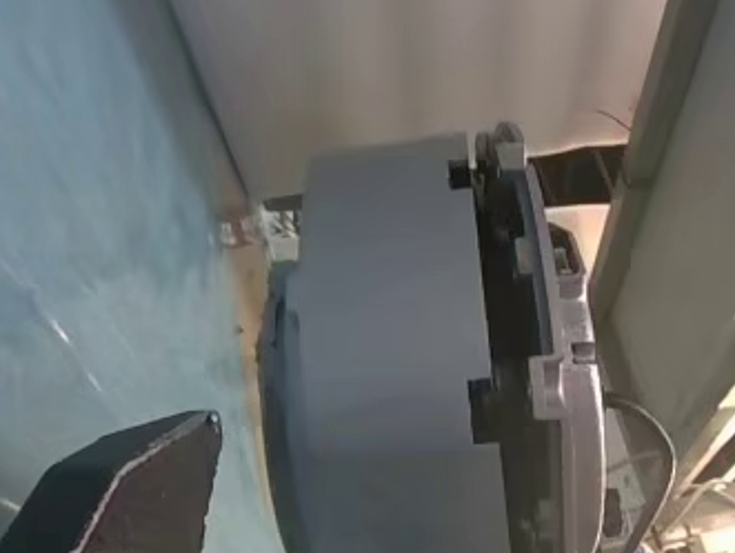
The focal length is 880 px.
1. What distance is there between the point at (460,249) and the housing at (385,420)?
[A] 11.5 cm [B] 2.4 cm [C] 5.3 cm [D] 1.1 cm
[B]
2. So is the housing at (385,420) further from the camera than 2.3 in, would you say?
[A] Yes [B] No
[A]
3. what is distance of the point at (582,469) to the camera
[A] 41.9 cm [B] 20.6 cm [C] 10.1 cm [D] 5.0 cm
[C]
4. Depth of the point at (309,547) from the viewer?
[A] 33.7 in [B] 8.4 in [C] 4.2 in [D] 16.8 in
[C]
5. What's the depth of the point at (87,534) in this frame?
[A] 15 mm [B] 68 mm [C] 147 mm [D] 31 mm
[B]
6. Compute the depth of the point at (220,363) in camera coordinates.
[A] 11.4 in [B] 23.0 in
[B]
